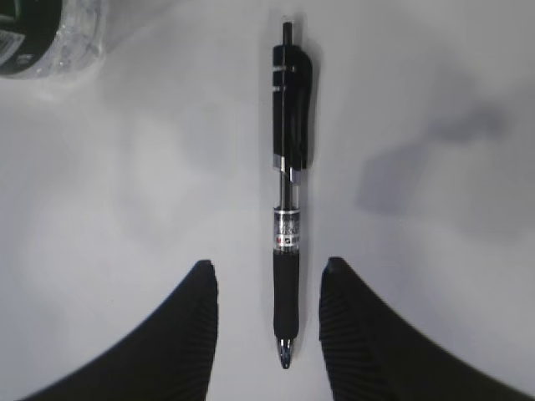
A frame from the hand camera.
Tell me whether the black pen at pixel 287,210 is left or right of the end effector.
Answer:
right
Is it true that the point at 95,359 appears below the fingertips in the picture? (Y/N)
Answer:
Y
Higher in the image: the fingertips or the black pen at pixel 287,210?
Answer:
the black pen at pixel 287,210
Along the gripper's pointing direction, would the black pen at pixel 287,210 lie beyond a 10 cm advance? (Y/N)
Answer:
N
